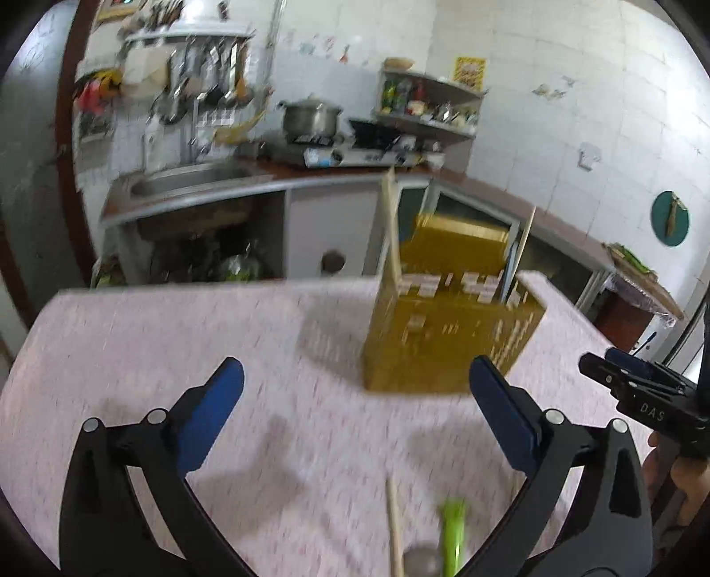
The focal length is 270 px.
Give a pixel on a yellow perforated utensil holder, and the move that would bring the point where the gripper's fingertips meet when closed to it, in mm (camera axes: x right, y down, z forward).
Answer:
(448, 337), offset (80, 12, 90)

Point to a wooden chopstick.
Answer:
[394,528]

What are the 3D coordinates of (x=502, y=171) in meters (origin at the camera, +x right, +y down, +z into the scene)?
(1.028, -0.775, 1.603)

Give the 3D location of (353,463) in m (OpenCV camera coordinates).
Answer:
(-0.001, 0.154, 0.198)

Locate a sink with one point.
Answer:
(187, 182)

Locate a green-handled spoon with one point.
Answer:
(454, 533)

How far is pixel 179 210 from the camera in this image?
702mm

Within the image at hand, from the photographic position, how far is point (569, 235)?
1090mm

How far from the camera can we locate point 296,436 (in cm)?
21.0

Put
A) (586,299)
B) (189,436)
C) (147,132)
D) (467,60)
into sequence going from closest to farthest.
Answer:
(189,436)
(147,132)
(586,299)
(467,60)

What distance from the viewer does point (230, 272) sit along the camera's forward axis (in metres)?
1.11

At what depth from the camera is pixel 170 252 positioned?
108.9 cm

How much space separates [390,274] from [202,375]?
0.21 metres

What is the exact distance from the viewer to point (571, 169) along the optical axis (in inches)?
48.11

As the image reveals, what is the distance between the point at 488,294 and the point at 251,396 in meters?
0.27

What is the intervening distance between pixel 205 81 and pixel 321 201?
76.6 centimetres

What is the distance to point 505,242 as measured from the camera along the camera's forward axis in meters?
0.25

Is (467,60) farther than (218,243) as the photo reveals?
Yes

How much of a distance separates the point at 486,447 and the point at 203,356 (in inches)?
12.28

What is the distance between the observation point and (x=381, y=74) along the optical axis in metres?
1.47

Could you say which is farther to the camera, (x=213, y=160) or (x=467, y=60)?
(x=467, y=60)
